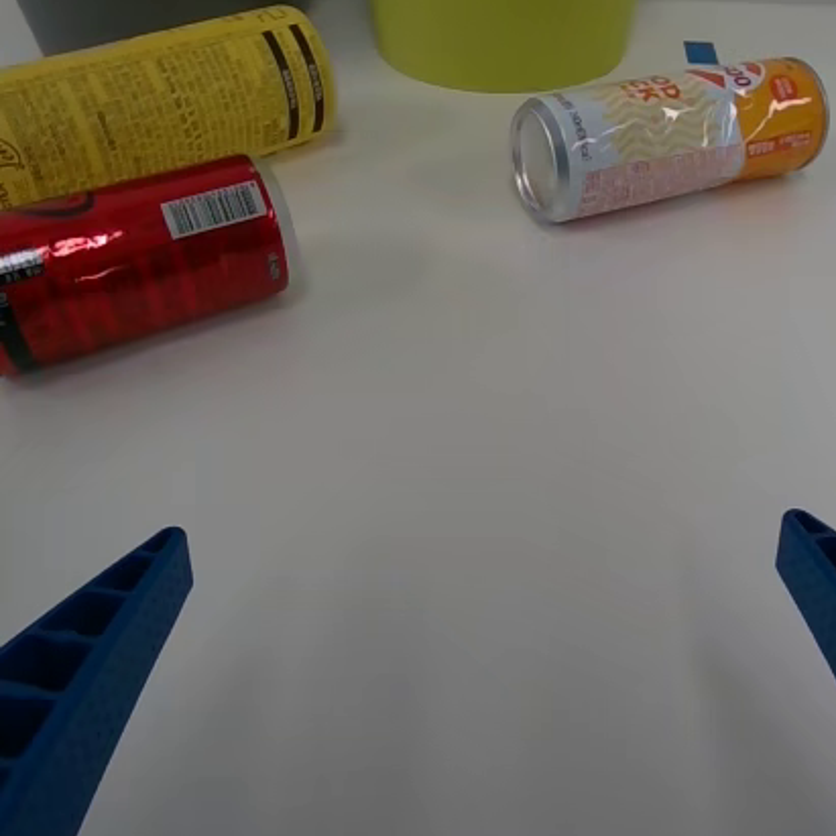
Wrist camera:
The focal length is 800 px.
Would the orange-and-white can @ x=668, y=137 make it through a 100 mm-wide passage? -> Yes.
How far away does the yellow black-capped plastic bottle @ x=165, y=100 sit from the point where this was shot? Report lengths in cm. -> That's 32.8 cm.
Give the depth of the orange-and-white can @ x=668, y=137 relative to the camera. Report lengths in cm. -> I'd say 32.4 cm.
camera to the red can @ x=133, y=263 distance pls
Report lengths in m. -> It's roughly 0.254 m from the lens.
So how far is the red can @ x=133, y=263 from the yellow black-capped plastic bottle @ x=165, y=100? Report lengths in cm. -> I get 10.5 cm.
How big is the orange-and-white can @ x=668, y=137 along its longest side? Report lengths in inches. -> close to 5.5 in
